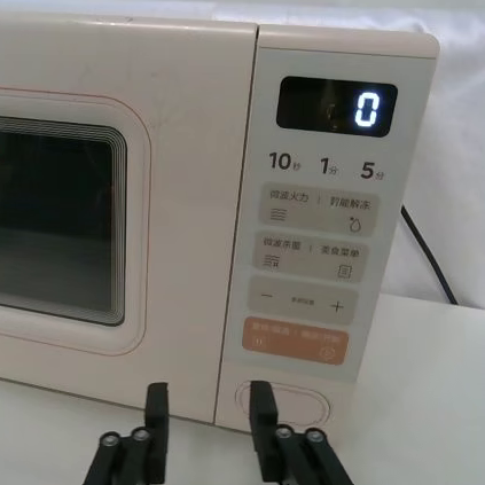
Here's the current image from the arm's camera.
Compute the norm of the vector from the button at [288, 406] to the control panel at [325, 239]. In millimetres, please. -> roughly 112 mm
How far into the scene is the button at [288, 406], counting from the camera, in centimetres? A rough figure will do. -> About 28 cm.
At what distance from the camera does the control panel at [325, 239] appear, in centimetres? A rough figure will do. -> It's 24 cm away.
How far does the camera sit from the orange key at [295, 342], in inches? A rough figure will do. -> Close to 10 in.
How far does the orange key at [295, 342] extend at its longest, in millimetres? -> 59 mm or so.
